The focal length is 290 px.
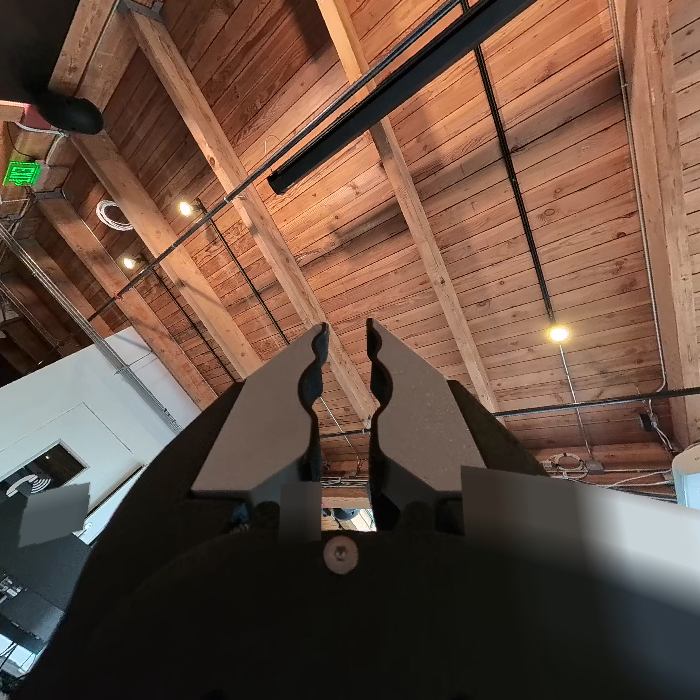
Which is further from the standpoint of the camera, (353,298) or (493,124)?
(353,298)

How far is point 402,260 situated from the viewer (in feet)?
8.03

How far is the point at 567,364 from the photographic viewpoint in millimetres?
2401

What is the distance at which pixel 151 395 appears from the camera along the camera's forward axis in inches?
158.32

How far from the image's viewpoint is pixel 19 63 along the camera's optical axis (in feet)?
6.54

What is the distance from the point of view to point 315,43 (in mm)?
1937

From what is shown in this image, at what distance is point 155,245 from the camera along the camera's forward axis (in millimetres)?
2963

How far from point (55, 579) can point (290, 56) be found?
10.463 ft

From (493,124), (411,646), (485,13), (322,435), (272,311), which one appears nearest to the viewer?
(411,646)

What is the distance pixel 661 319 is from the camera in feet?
6.29

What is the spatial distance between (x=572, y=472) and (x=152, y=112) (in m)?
4.81

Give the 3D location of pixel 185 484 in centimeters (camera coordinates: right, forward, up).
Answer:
(-3.7, 6.5, -3.0)

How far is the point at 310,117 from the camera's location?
2166mm

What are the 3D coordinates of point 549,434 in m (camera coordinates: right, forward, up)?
(1.886, 2.774, -0.801)

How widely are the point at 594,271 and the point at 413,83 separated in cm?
166.2

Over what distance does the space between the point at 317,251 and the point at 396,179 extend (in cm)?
100.3

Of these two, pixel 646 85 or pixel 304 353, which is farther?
pixel 646 85

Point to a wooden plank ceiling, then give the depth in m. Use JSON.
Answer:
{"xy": [421, 188], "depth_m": 2.128}
